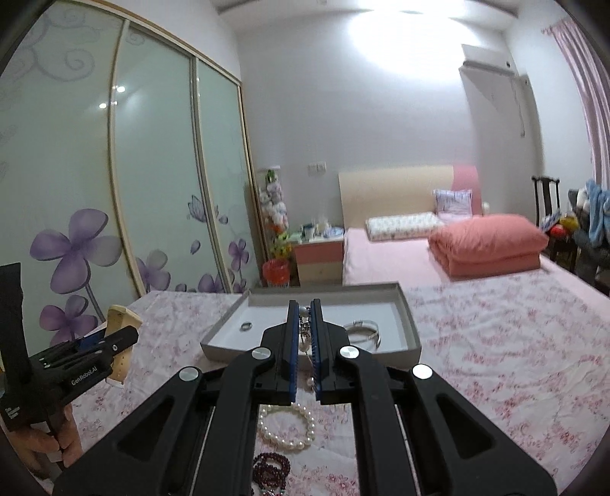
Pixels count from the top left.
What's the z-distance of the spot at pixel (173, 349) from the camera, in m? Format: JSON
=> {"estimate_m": 0.359}
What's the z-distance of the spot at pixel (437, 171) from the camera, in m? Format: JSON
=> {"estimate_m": 1.936}
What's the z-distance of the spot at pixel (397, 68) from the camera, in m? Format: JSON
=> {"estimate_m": 1.762}
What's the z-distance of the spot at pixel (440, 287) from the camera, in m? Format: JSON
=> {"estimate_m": 0.445}
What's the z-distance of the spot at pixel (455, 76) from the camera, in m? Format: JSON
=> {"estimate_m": 1.627}
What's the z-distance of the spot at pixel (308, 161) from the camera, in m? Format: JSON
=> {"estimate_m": 2.227}
